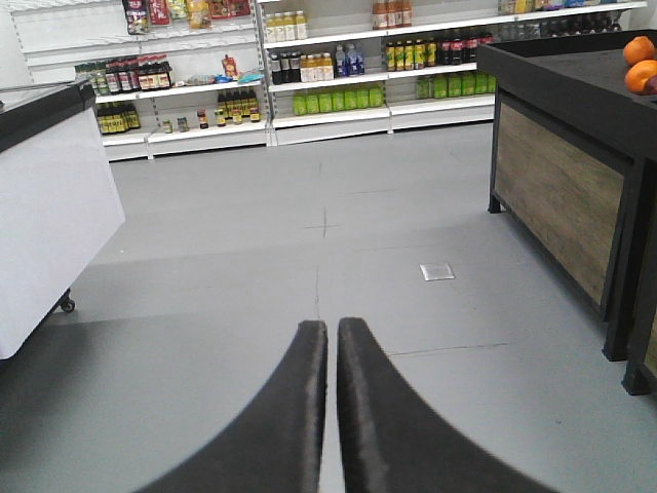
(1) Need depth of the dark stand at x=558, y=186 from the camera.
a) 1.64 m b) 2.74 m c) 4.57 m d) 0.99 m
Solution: a
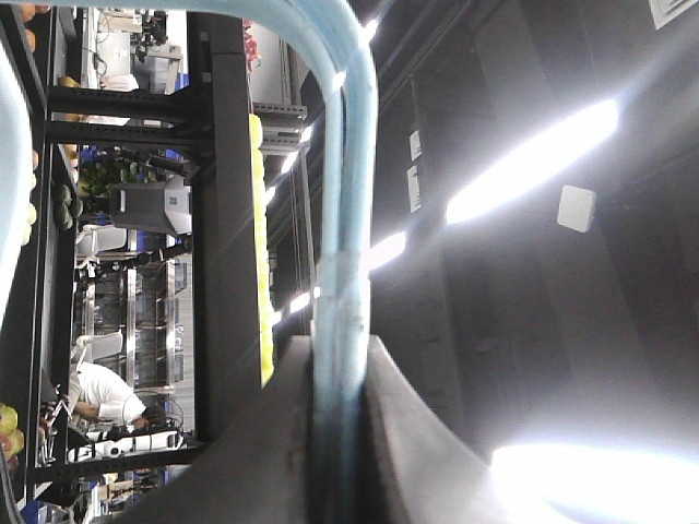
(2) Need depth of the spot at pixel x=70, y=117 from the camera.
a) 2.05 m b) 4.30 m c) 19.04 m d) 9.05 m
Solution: a
